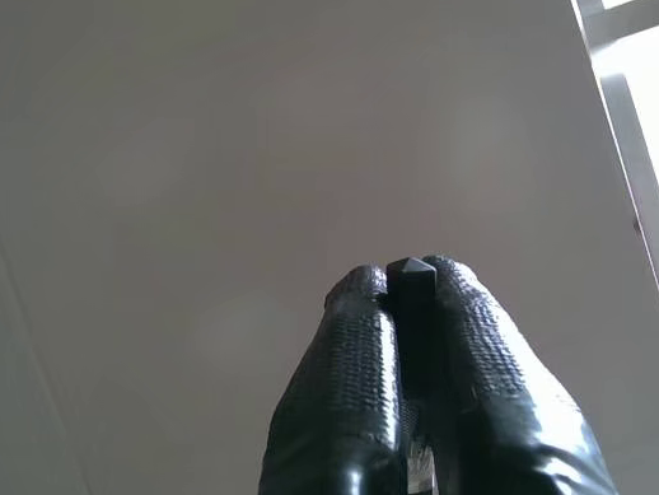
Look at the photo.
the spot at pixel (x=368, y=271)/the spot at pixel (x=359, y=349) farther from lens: The spot at pixel (x=368, y=271).
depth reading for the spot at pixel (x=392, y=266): 8.6 cm.
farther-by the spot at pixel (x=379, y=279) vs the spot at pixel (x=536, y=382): 2.7 cm.
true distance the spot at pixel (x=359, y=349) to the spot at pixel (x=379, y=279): 2.3 cm.
